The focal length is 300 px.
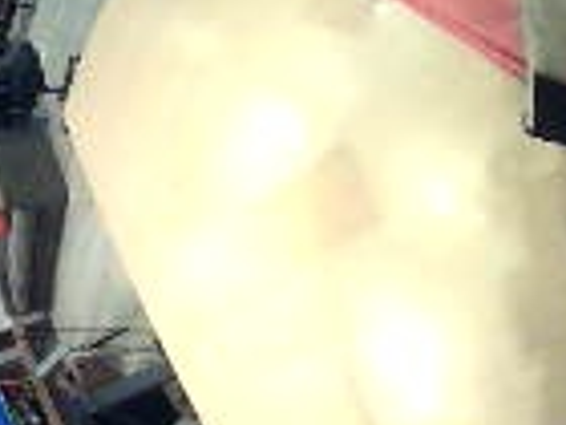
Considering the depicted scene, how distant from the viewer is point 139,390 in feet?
2.741

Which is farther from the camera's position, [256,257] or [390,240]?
[256,257]

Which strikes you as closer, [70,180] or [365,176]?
[365,176]

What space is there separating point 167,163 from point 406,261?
0.684 ft

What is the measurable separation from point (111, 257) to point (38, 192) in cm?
105.2

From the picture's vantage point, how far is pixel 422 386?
0.450 ft

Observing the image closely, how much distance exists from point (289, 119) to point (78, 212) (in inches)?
102.09

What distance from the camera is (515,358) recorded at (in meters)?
0.115

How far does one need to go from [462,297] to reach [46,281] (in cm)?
400.6

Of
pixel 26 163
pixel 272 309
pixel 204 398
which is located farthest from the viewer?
pixel 26 163

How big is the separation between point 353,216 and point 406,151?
0.141 ft

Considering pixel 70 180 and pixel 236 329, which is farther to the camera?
pixel 70 180

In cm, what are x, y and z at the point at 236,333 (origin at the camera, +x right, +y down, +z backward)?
(-3.5, 9.0, -21.7)

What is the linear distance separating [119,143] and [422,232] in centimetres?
31.0

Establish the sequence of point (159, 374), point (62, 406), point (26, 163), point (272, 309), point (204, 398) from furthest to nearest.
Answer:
point (26, 163) > point (159, 374) > point (62, 406) > point (204, 398) > point (272, 309)

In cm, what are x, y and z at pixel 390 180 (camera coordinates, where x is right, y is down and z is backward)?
(5.3, -1.9, -16.1)

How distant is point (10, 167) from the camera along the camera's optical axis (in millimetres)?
2090

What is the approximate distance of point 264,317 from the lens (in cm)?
20.1

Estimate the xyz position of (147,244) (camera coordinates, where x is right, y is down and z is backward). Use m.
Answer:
(-0.132, 0.025, -0.290)

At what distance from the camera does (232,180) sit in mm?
223

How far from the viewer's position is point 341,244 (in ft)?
0.569

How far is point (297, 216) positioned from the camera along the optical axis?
0.191m

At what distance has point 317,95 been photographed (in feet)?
0.614
